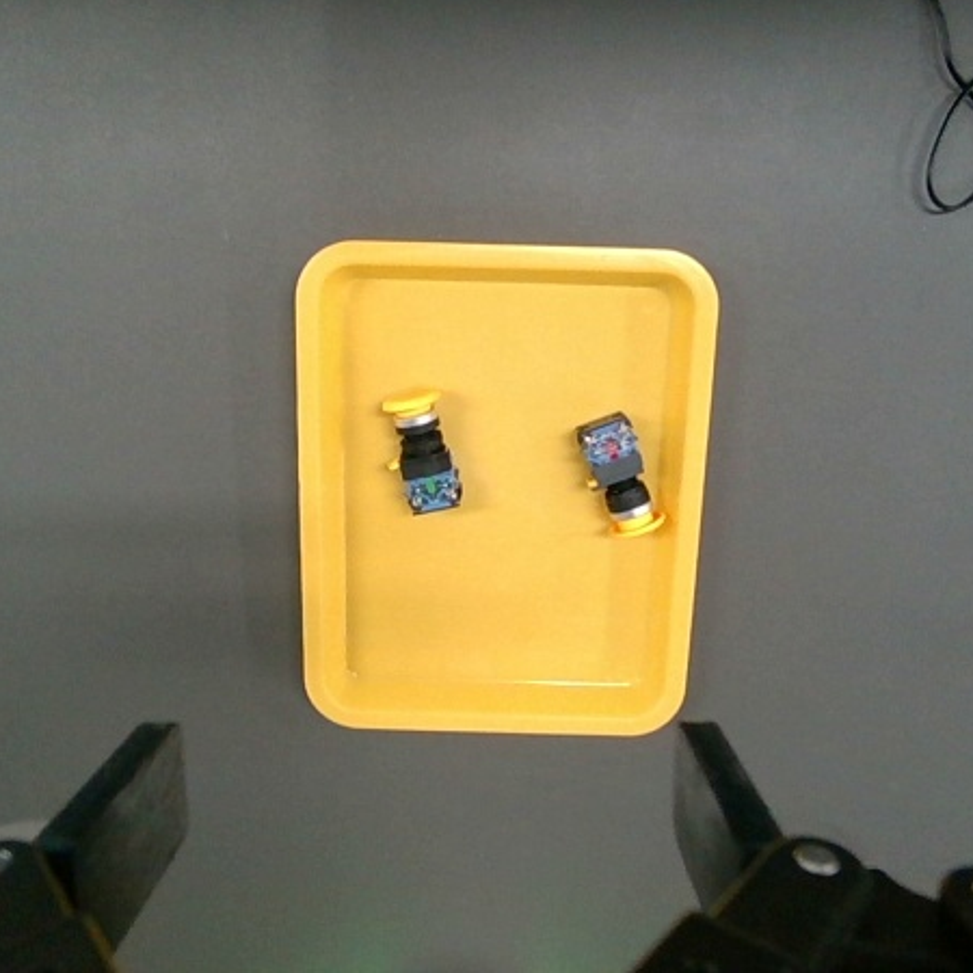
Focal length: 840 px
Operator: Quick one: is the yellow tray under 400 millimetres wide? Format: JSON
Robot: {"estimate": true}
